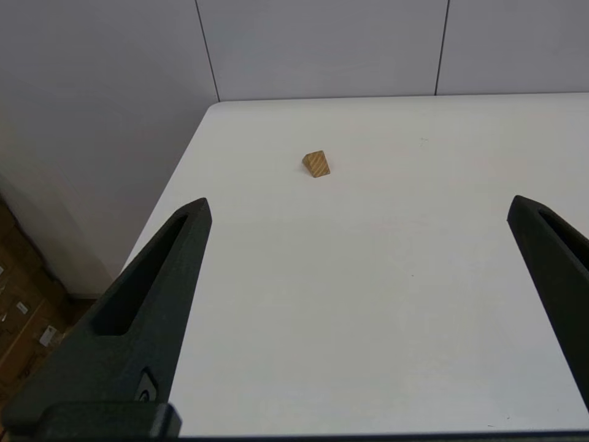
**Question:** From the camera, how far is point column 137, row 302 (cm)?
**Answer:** 8.7 cm

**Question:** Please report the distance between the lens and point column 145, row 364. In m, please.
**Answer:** 0.076 m

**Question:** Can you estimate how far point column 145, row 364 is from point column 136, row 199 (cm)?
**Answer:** 95.8 cm

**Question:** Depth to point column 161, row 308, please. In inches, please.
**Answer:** 3.3 in

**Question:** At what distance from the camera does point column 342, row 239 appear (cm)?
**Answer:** 45.0 cm

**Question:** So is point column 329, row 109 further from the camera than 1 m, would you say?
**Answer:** no

